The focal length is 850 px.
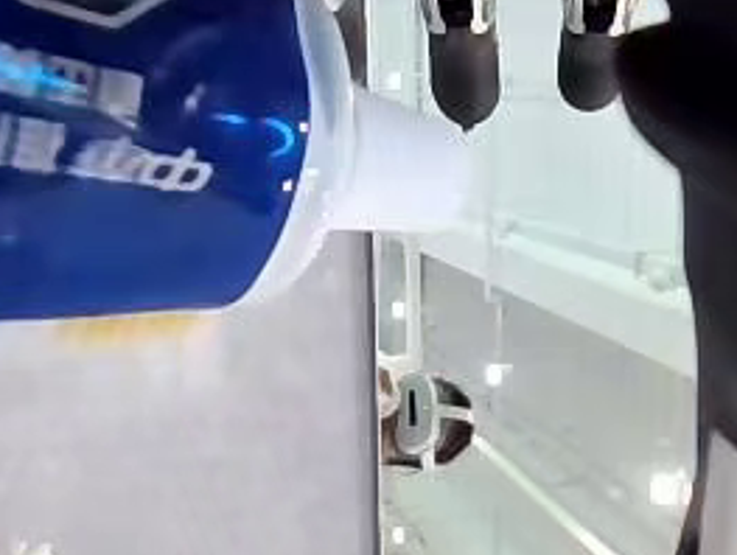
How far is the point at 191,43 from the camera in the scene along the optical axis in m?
0.073

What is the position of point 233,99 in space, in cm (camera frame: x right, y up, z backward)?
(-1.1, 1.5, -7.4)

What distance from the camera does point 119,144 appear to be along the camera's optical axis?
0.237 feet

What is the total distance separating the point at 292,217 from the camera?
0.082 metres

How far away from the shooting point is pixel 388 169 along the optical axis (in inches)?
4.20

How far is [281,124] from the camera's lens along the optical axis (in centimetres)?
7.6

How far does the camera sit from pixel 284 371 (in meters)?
0.405

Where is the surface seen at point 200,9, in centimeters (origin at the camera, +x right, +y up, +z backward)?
(-1.4, 2.2, -7.4)

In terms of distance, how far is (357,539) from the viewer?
1.421 feet

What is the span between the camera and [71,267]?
0.079 meters

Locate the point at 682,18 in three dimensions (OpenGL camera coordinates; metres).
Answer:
(0.021, 0.018, -0.055)

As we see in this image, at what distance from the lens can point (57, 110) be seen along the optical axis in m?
0.070

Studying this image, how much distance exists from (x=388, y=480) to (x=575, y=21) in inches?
11.80
